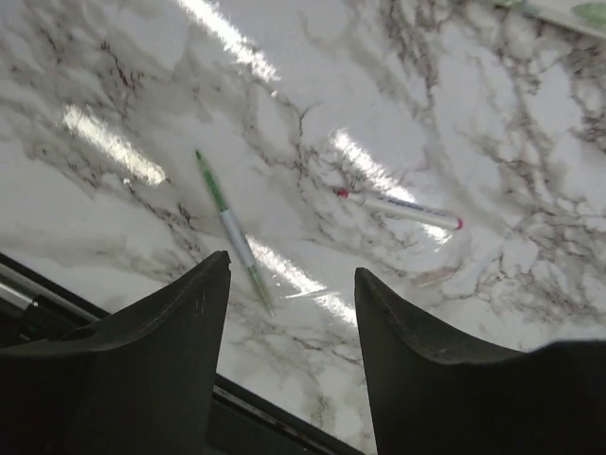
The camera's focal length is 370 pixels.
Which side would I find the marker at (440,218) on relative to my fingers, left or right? Right.
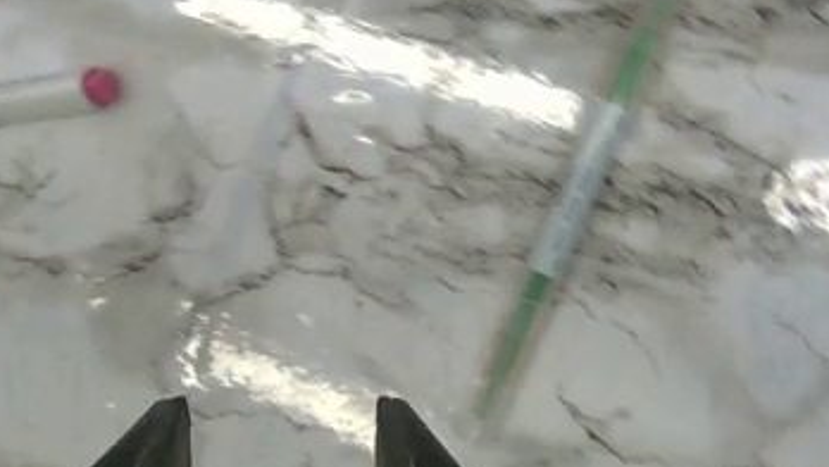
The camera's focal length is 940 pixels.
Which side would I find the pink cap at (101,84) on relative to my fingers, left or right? Left.
